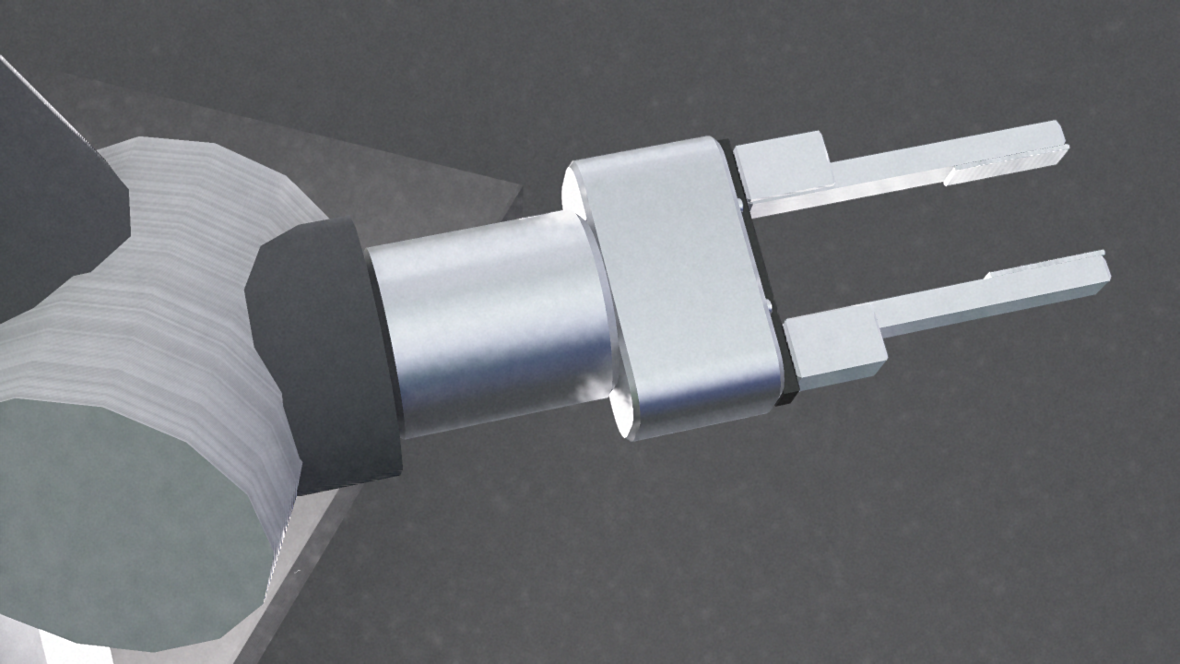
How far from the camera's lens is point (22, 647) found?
0.883 metres

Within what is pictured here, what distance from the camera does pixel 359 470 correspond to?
0.594 meters

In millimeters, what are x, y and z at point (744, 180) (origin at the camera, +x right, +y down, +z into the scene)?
(49, -48, 636)

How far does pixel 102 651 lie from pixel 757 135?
196.8cm

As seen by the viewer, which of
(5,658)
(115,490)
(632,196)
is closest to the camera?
(115,490)

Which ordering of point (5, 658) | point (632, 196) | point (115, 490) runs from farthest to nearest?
point (5, 658)
point (632, 196)
point (115, 490)

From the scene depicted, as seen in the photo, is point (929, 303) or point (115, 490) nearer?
point (115, 490)

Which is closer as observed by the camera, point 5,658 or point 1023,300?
point 1023,300

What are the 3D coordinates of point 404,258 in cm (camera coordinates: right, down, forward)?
(-5.6, -2.2, 59.8)

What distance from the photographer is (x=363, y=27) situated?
116.82 inches

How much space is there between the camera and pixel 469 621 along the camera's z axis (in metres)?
2.157

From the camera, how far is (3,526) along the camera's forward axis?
564mm

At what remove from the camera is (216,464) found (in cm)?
53.6

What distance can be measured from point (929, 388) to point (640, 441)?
36.9cm

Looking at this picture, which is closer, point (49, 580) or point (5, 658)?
point (49, 580)

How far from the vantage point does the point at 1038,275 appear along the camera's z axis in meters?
0.638

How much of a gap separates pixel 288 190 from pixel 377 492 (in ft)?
5.579

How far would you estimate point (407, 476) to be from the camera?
2.309 m

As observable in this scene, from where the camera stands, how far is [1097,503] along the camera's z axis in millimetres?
2309

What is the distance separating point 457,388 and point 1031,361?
1.975 meters

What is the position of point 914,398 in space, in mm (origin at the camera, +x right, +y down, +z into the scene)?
(393, 81, 2426)

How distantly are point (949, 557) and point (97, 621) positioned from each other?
175.0 cm

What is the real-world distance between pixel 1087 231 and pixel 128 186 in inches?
87.63
